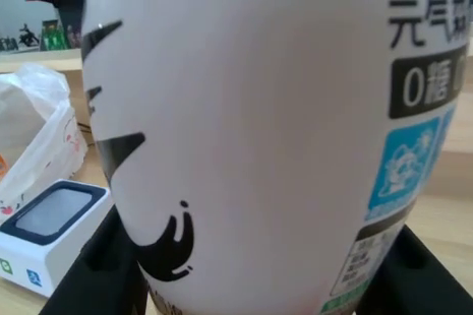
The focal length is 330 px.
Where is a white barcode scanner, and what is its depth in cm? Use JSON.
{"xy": [35, 243], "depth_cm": 31.8}
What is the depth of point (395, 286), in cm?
7.5
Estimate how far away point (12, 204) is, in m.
0.452
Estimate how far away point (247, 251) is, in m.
0.061
